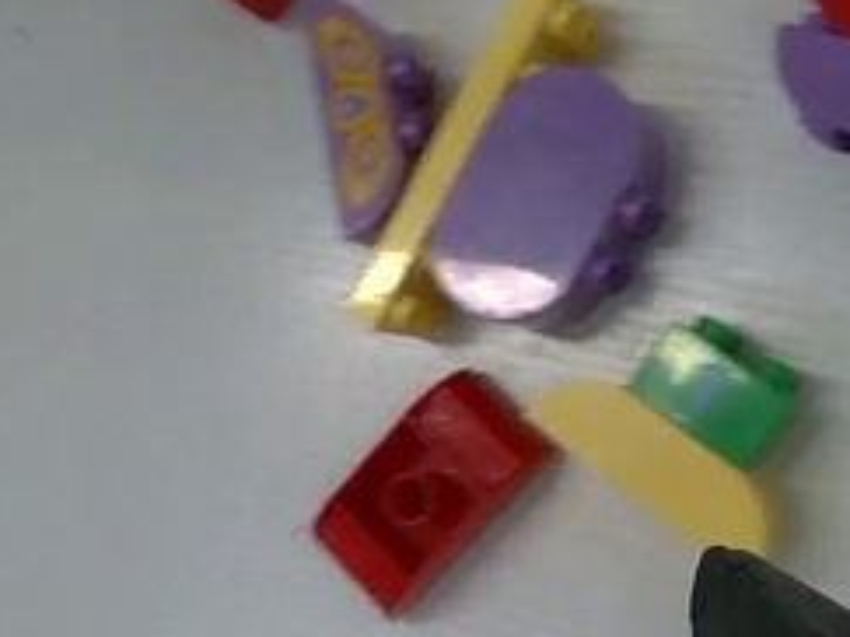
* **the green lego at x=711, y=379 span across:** 1.3 inches
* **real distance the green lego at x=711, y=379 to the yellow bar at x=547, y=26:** 3.7 inches
